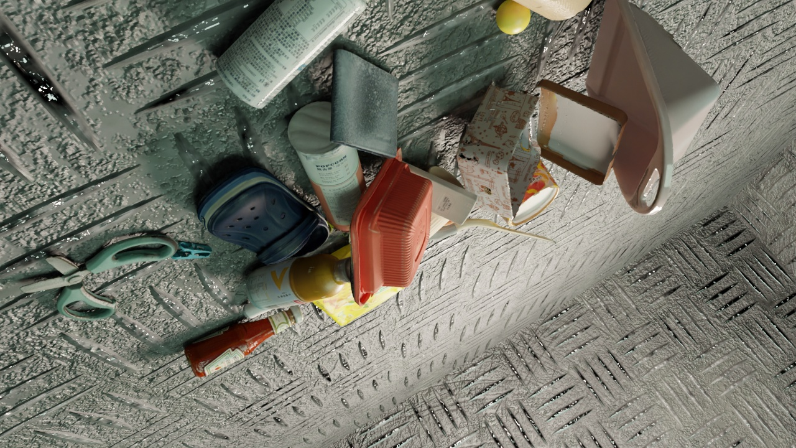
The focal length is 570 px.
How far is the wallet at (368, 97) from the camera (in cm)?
63.3
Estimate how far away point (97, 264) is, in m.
0.69
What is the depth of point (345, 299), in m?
1.00
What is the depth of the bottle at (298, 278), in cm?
84.2
